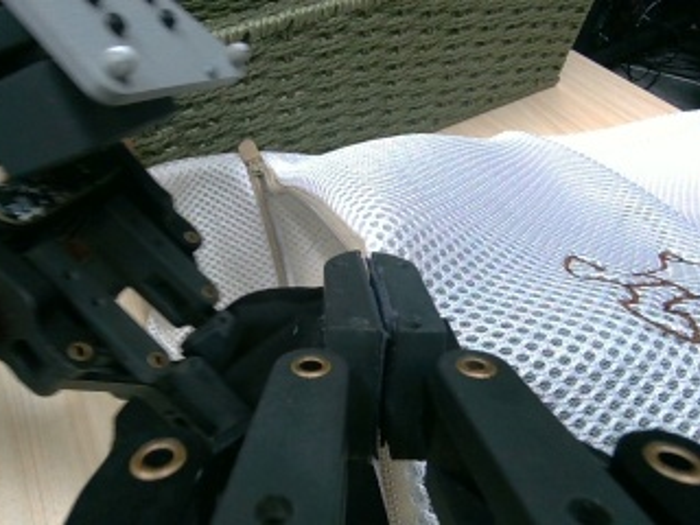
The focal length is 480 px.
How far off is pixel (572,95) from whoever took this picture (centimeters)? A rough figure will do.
It's roughly 41 cm from the lens.
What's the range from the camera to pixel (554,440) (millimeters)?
About 58 mm.
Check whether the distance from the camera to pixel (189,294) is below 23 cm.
Yes
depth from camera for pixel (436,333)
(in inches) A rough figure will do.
Looks like 3 in.
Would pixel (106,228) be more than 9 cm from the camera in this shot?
Yes
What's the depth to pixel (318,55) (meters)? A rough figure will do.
Roughly 0.26 m.
